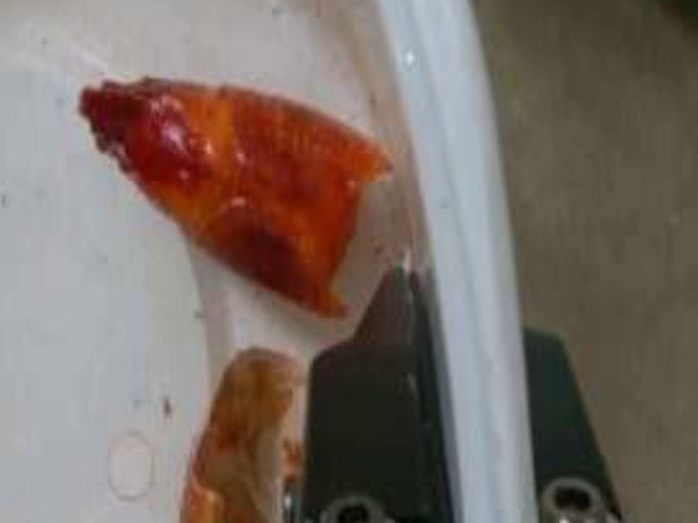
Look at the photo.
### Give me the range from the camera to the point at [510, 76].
70.6 centimetres

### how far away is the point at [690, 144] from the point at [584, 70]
9.5 centimetres

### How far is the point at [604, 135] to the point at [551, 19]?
8.6 centimetres

